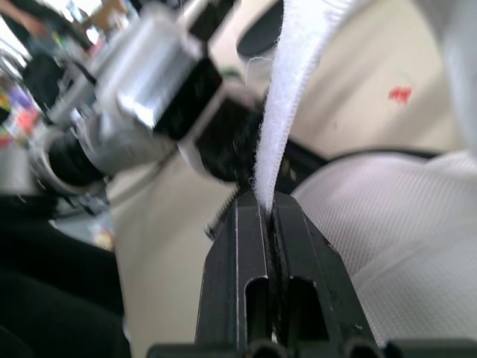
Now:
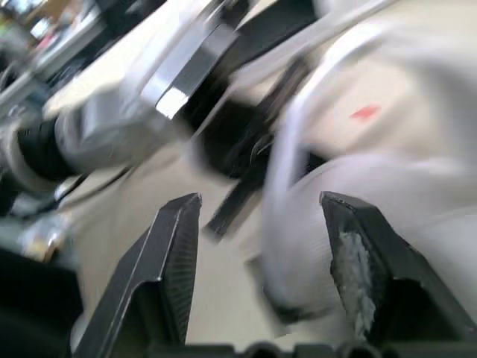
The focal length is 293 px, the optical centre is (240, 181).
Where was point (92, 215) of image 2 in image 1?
[129, 213]
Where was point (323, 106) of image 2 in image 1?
[350, 87]
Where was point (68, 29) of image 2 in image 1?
[113, 32]
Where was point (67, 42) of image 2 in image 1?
[113, 45]
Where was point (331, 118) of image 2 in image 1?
[357, 102]
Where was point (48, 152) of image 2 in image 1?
[77, 158]
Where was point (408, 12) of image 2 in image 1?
out of view
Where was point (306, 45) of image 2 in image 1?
hidden
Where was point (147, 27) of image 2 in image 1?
hidden
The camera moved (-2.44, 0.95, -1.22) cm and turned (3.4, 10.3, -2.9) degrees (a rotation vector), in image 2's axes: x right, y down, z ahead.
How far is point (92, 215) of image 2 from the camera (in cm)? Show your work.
Match in image 1: (129, 213)
Lens distortion: small
Without the rotation = (129, 213) rotated by (-3.4, -10.3, 2.9) degrees = (60, 227)
Shift in x = 60 - 92 = -32 px
Pixels from centre = 60 - 240 = -180 px
Depth = (focal length * move right - pixels from centre * move ahead) / shift = (293 * (-2.44) - (-180) * (-1.22)) / (-32) = (-714.92 - 219.6) / (-32) = -934.52 / (-32) = 29.2 cm
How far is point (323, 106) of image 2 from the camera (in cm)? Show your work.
Match in image 1: (350, 87)
Lens distortion: small
Without the rotation = (350, 87) rotated by (-3.4, -10.3, 2.9) degrees = (296, 114)
Shift in x = 296 - 323 = -27 px
Pixels from centre = 296 - 240 = 56 px
Depth = (focal length * move right - pixels from centre * move ahead) / shift = (293 * (-2.44) - 56 * (-1.22)) / (-27) = (-714.92 - (-68.32)) / (-27) = -646.6 / (-27) = 23.9 cm
